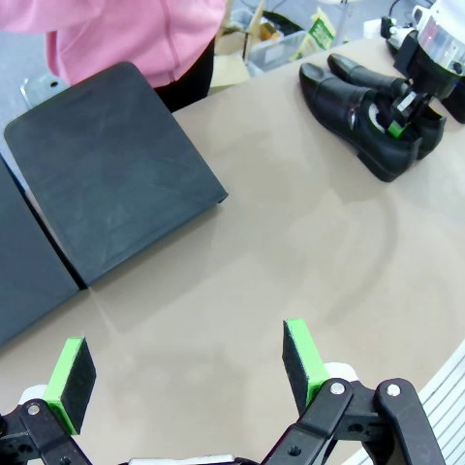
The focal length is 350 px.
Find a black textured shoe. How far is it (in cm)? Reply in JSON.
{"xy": [353, 111], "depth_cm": 49.4}
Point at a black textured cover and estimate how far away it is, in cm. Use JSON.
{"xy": [116, 176], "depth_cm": 44.3}
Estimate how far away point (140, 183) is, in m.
0.444
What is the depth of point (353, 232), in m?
0.492
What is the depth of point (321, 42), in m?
1.554
